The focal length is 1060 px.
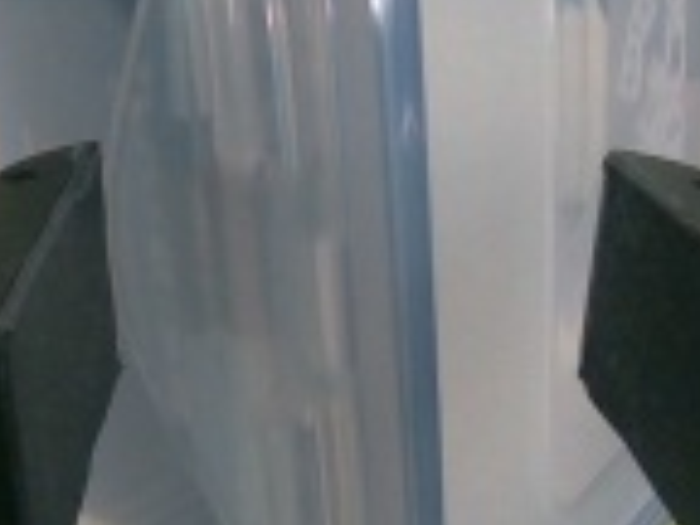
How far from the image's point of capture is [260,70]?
0.350 ft

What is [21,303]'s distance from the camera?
3.11 inches

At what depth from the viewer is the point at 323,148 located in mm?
105

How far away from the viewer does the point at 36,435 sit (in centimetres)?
8.2

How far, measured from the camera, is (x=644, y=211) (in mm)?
98

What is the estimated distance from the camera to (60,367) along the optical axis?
8.9 cm

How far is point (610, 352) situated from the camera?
0.346 ft

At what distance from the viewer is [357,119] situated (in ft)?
0.333

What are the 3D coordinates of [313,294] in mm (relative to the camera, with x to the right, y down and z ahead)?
(-4, 3, 113)

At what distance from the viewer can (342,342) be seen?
111 mm
